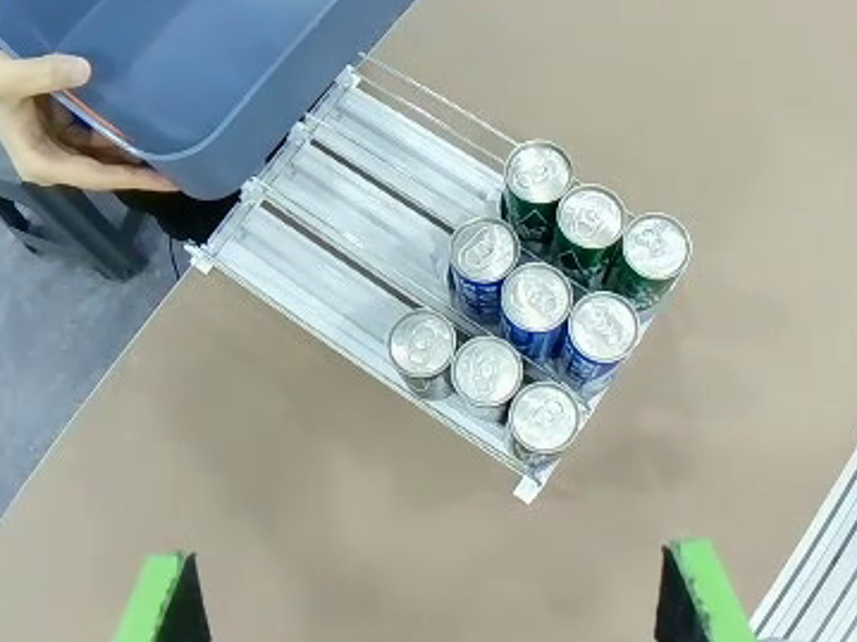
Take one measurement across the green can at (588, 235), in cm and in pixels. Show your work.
Real size ~ 4.7 cm
Edge pixels: (557, 228), (620, 243)
Apparent size = sqrt((620 - 557)**2 + (243 - 228)**2) = 65 px
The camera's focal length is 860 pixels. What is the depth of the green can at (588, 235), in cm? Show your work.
Depth = focal length * real size / apparent size = 860 * 4.7 / 65 = 62.2 cm
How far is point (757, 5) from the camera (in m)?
0.824
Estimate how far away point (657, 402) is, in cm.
72.6
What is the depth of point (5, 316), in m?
1.753
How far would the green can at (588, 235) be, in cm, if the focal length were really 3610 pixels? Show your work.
Depth = focal length * real size / apparent size = 3610 * 4.7 / 65 = 261.0 cm
